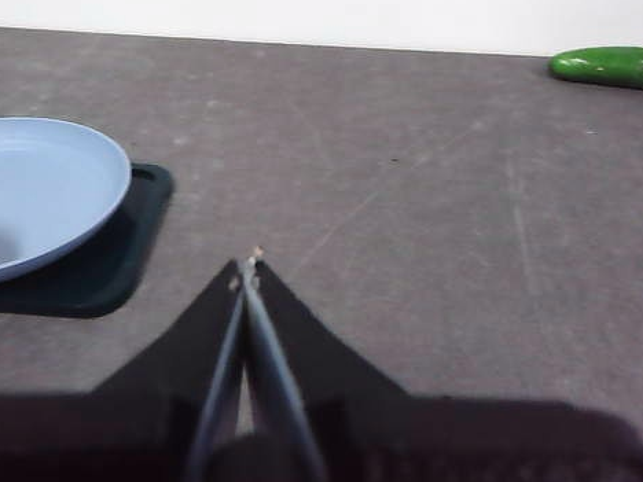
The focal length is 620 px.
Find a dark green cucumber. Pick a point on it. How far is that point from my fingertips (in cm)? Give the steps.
Where the fingertips would meet: at (250, 304), depth: about 12.3 cm
Dark green cucumber: at (614, 66), depth: about 67.7 cm
Forward = object depth - fingertip depth = 67.7 - 12.3 = 55.4 cm
Right of the fingertips: about 40.0 cm
Down from the fingertips: about -12.7 cm
Straight-line distance = sqrt(forward^2 + right^2 + down^2) = sqrt(55.4^2 + 40.0^2 + (-12.7)^2) = 69.5 cm
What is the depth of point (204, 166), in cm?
51.4
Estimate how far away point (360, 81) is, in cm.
68.7
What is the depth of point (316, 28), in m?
0.79
